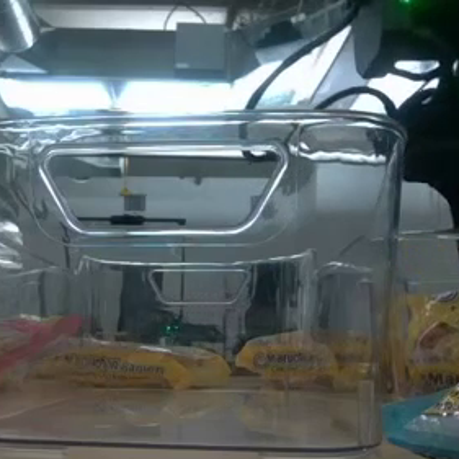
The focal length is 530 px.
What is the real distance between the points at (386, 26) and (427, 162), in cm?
9.6
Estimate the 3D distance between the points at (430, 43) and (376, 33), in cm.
4.0
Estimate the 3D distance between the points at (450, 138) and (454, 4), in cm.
9.3
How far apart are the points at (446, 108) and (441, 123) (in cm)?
1.1
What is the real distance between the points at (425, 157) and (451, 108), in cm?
7.9
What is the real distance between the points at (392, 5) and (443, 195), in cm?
14.4
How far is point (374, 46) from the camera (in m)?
0.371
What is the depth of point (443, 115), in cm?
40.6
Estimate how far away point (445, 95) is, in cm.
40.6
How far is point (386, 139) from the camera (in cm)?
42.7
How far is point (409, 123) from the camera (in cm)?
41.4
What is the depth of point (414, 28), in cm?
36.3
